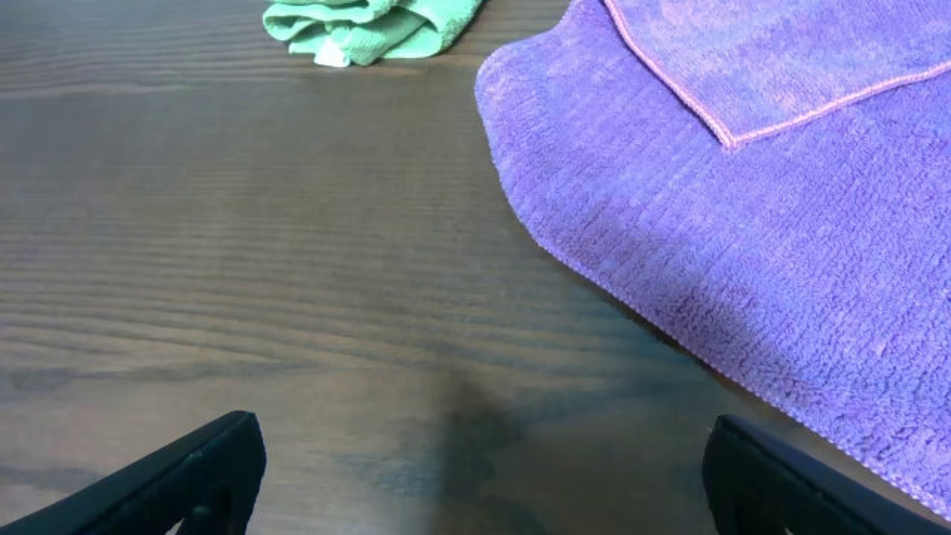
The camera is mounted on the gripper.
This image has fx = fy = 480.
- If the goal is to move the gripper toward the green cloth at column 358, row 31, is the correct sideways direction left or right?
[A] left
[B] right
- A
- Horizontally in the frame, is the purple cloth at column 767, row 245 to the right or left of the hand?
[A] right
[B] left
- A
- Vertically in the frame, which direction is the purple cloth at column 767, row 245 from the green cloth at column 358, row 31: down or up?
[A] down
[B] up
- A
